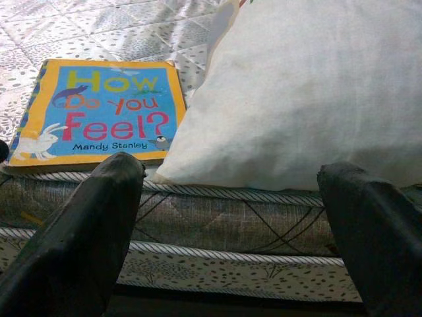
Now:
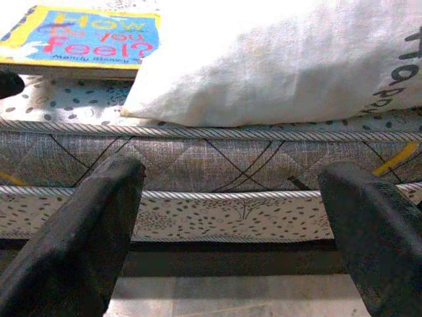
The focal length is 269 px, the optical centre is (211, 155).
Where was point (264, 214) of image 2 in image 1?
[293, 275]
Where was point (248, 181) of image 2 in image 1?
[283, 246]
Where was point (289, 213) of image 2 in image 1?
[318, 276]
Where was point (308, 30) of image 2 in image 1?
[367, 113]
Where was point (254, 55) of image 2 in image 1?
[309, 131]
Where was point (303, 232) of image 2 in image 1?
[330, 293]
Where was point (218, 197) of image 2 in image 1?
[249, 257]
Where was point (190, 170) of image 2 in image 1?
[226, 231]
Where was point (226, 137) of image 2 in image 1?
[266, 200]
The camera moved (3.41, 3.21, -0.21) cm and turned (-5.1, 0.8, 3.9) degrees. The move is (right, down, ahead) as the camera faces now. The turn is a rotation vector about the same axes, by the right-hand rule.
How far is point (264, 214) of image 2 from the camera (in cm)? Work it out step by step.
In image 1: (293, 275)
Lens distortion: small
Without the rotation = (293, 275) rotated by (5.1, -0.8, -3.9) degrees = (293, 241)
Shift in x = 293 - 264 = 29 px
Pixels from centre = 293 - 211 = 82 px
Depth = (focal length · move right - pixels from centre · move ahead) / shift = (269 · 3.41 - 82 · (-0.21)) / 29 = (917.29 - (-17.22)) / 29 = 934.51 / 29 = 32.2 cm
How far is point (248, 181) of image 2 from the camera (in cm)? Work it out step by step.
In image 1: (283, 246)
Lens distortion: small
Without the rotation = (283, 246) rotated by (5.1, -0.8, -3.9) degrees = (282, 215)
Shift in x = 282 - 248 = 34 px
Pixels from centre = 282 - 211 = 71 px
Depth = (focal length · move right - pixels from centre · move ahead) / shift = (269 · 3.41 - 71 · (-0.21)) / 34 = (917.29 - (-14.91)) / 34 = 932.2 / 34 = 27.4 cm
